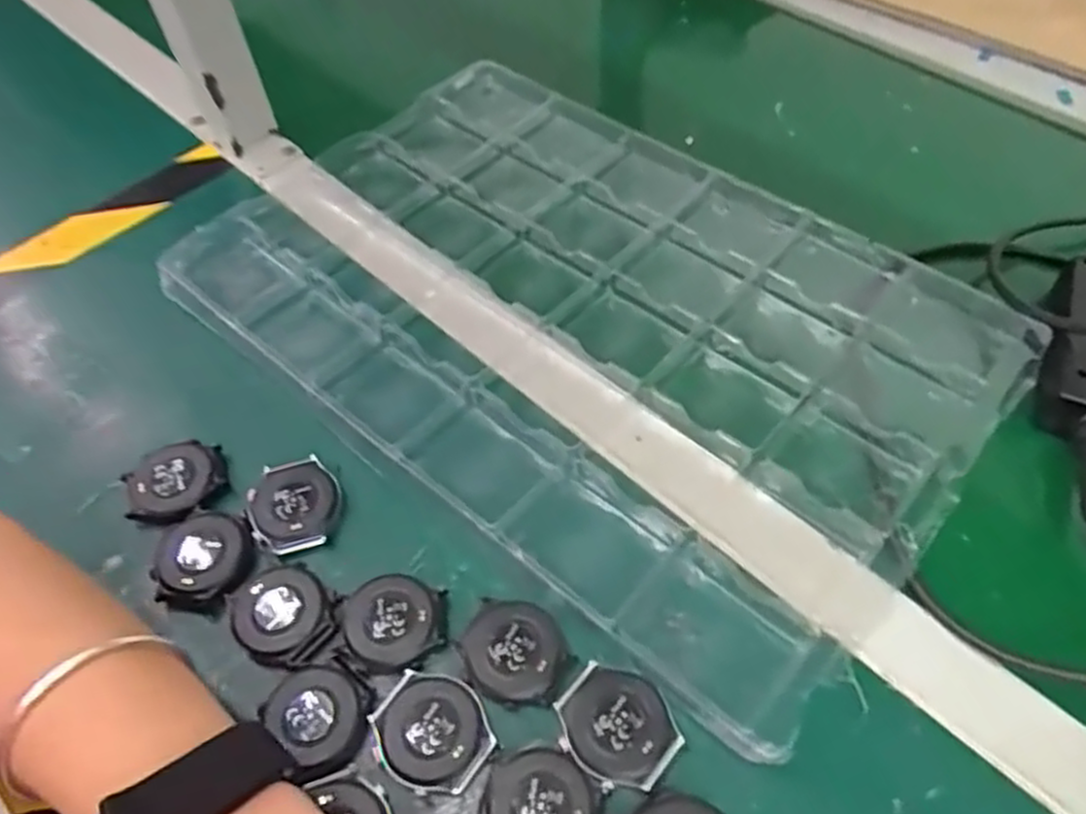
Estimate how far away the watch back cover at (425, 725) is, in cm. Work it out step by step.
Edge pixels: (470, 685), (397, 782)
True span: about 5.2 cm
Span in pixels = sqrt((470 - 397)^2 + (782 - 685)^2) = 121 px
Focal length: about 770 px
Distance = focal length * true span / span in pixels = 770 * 5.2 / 121 = 33.1 cm
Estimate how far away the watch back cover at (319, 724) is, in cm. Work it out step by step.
Edge pixels: (289, 674), (343, 766)
True span: about 4.6 cm
Span in pixels = sqrt((343 - 289)^2 + (766 - 674)^2) = 107 px
Distance = focal length * true span / span in pixels = 770 * 4.6 / 107 = 33.1 cm
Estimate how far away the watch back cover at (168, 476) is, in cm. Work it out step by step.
Edge pixels: (121, 479), (228, 479)
True span: about 5.7 cm
Span in pixels = 228 - 121 = 107 px
Distance = focal length * true span / span in pixels = 770 * 5.7 / 107 = 41.0 cm
